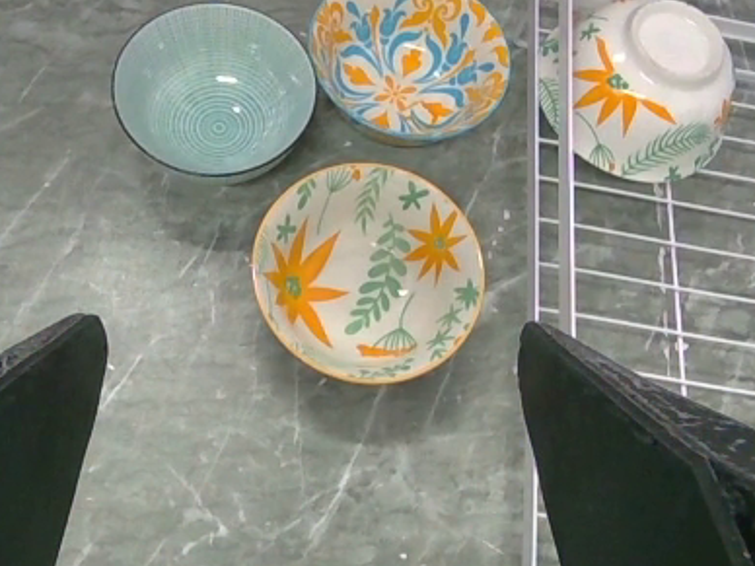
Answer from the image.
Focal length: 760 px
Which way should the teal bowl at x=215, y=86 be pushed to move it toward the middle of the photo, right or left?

right

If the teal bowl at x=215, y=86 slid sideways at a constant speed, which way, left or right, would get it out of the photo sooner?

left

